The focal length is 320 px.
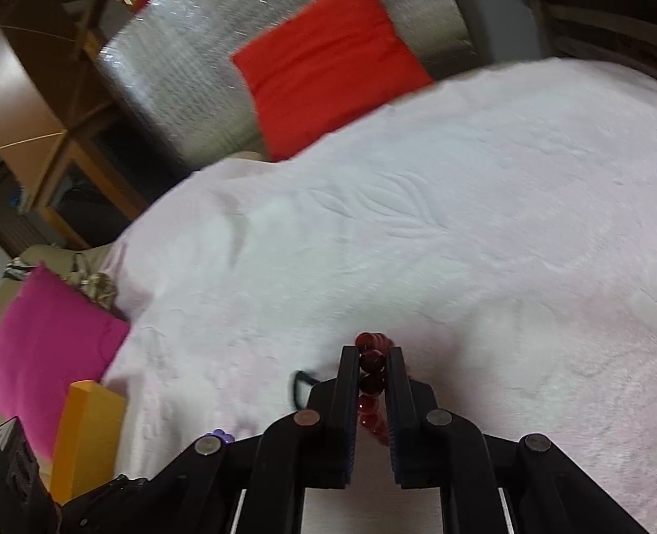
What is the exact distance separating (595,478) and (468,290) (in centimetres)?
14.4

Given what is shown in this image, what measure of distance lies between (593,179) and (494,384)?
18.7 cm

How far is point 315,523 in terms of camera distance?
0.503ft

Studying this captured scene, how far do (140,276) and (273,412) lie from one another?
54.2 centimetres

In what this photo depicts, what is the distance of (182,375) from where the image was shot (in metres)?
0.330

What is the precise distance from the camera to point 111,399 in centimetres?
34.8

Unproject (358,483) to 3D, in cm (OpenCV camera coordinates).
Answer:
(1.4, 12.8, 15.9)

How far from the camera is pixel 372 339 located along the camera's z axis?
13.1cm

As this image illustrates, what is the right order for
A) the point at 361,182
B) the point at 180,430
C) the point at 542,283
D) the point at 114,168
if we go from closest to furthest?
the point at 542,283
the point at 180,430
the point at 361,182
the point at 114,168

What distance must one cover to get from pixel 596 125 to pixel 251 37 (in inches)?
33.69

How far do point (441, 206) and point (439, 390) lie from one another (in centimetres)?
16.2

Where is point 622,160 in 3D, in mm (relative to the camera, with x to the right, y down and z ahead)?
(248, -95, 178)

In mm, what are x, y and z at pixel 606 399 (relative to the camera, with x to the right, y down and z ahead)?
(142, 70, 109)

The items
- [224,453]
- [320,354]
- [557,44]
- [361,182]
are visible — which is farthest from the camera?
[557,44]

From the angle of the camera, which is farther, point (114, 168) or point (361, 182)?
point (114, 168)

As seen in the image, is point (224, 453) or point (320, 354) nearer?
point (224, 453)

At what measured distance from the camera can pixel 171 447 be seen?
0.274 metres

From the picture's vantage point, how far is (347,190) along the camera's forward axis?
37.3 cm

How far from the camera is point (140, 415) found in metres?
0.332

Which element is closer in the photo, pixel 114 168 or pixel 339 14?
pixel 339 14

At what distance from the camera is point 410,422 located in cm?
7.8

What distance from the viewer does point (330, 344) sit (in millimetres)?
234

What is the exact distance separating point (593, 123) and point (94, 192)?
118.4 cm
